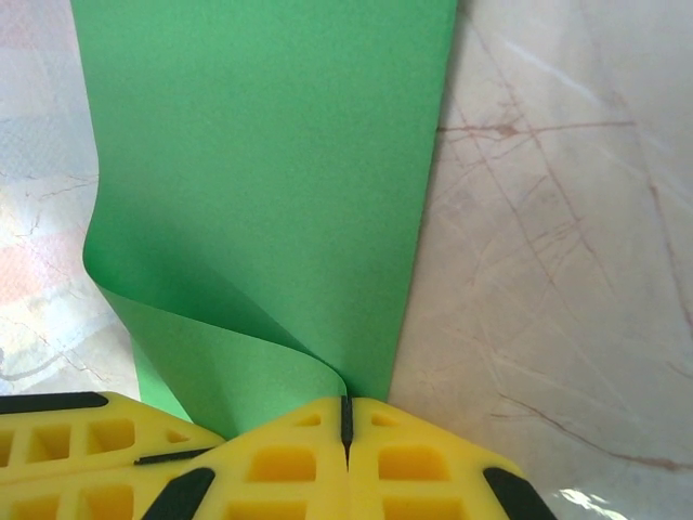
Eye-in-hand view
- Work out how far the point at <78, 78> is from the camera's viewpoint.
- 4.4 inches.
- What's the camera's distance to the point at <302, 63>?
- 2.8 inches.
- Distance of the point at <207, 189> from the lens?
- 3.8 inches.
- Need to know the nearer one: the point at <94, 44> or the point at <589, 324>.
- The point at <589, 324>.
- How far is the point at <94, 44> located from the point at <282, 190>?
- 2.5 inches.
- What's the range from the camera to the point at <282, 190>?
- 3.3 inches.
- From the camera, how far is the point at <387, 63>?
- 2.5 inches.
